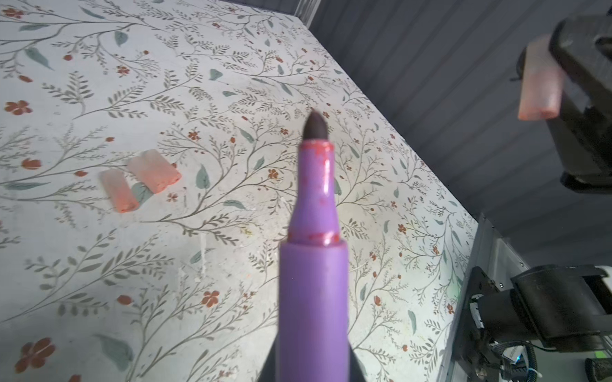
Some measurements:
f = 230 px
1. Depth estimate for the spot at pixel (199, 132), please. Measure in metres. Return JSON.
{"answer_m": 0.295}
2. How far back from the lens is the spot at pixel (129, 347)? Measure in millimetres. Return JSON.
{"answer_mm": 166}
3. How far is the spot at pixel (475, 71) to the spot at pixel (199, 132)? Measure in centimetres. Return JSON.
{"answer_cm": 57.0}
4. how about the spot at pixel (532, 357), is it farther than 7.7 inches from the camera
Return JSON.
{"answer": true}
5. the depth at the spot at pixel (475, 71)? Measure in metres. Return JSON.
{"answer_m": 0.502}
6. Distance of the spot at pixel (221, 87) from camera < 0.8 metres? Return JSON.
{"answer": true}
